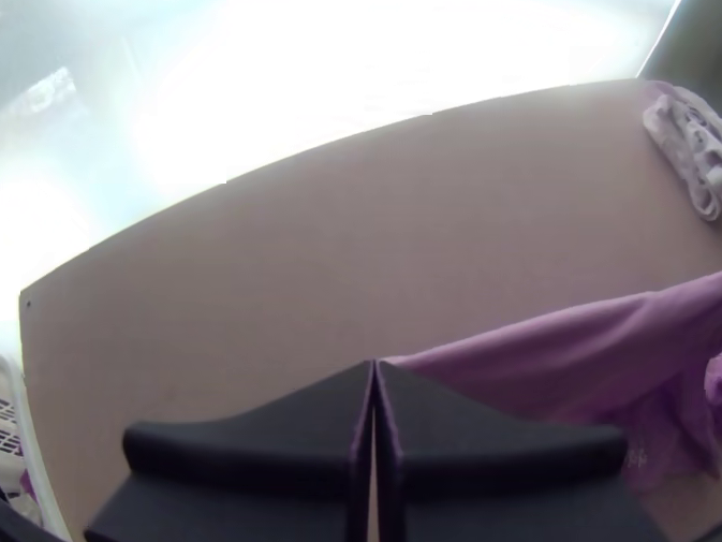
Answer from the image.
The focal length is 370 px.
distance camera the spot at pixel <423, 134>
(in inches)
16.5 in
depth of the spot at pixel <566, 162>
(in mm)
416 mm
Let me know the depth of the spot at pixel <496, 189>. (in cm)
38.7 cm
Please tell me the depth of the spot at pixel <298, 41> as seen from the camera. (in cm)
42.5 cm
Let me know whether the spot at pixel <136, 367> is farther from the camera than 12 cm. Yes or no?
yes
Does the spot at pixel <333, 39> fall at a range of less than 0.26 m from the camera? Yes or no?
no
